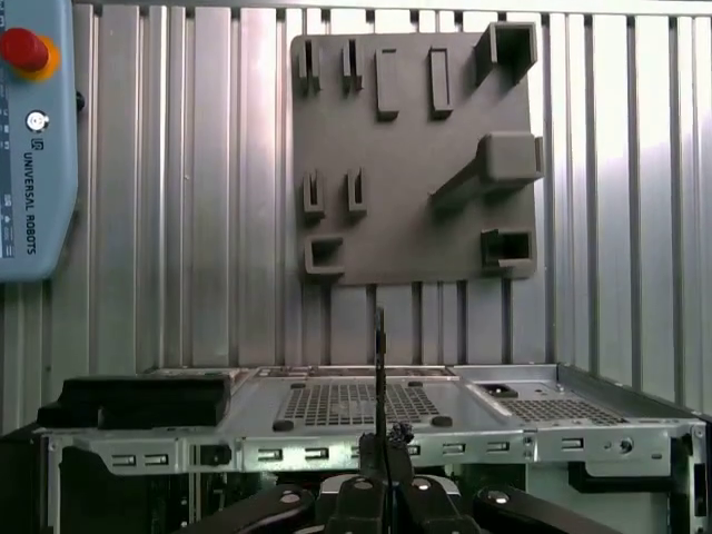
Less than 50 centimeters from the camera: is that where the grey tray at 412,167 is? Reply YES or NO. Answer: YES
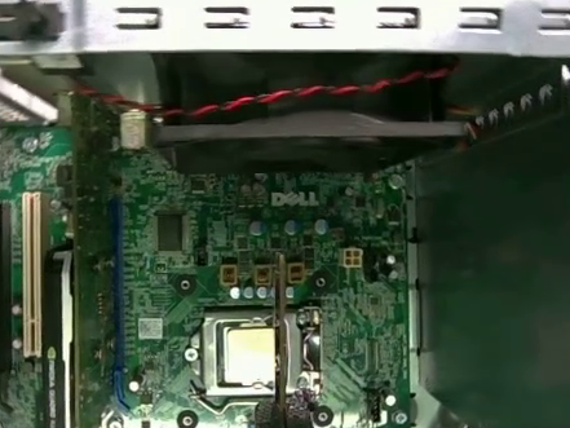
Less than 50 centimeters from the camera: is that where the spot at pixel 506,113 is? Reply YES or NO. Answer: YES
